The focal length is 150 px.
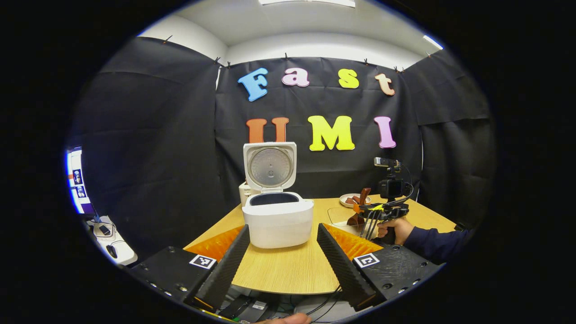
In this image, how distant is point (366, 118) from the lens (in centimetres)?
89.8

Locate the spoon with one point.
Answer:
[365,195]

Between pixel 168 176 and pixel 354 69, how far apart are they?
64.95 inches

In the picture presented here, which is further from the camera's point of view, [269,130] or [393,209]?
[269,130]

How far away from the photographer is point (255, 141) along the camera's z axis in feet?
3.314

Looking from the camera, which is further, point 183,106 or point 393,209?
point 183,106

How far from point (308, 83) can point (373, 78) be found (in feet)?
1.907

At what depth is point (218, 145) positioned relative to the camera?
1.002 m

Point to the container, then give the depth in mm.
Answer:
(338,214), 638 mm

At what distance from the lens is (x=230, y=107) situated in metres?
0.985

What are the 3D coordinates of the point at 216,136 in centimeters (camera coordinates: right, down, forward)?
(-55.1, -25.1, 99.4)

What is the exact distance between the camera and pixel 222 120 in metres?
0.988

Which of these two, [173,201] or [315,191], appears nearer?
[173,201]

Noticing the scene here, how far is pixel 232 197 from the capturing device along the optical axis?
1.052m

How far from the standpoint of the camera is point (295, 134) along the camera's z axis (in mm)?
1000

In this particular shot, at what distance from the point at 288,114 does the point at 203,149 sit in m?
0.676

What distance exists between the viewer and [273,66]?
947 millimetres

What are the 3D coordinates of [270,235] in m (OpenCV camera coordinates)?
(-0.051, 0.237, 0.373)

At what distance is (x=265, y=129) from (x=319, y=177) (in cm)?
54.8

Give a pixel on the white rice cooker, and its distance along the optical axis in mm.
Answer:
(277,221), 368 mm
